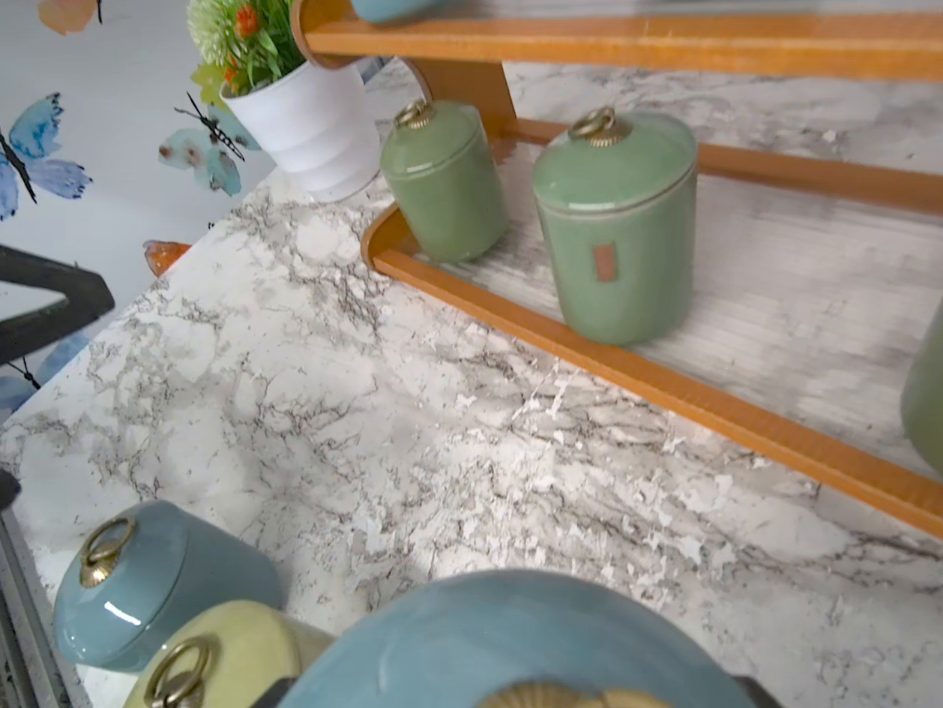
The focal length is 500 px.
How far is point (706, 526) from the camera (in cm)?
24.0
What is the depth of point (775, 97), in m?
0.385
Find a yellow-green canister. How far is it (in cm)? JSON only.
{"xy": [614, 175], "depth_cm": 22.4}
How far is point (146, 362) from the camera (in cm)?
48.8
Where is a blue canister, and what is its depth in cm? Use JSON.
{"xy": [160, 566], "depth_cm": 23.4}
